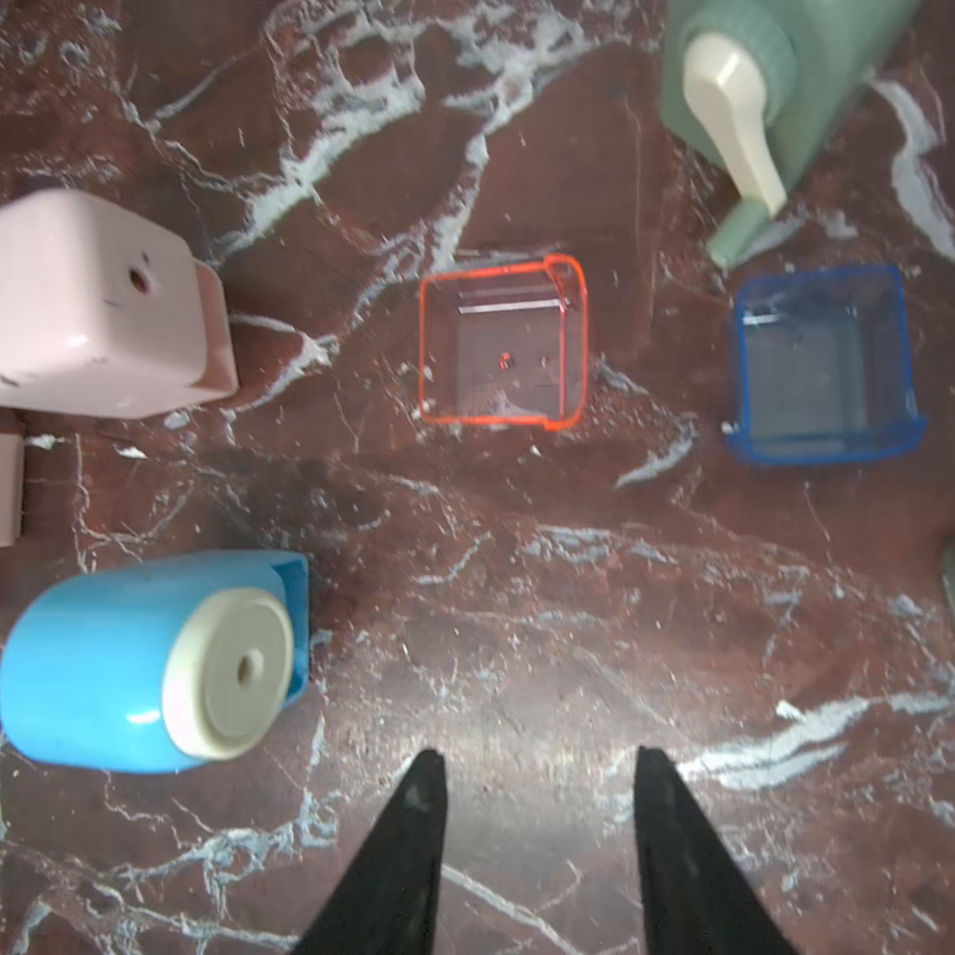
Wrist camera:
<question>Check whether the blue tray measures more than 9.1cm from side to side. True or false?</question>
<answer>false</answer>
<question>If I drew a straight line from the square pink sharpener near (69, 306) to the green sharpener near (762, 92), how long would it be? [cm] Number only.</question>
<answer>21</answer>
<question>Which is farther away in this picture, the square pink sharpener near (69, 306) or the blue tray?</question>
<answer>blue tray</answer>
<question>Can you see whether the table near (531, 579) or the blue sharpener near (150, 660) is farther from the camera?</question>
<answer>table</answer>
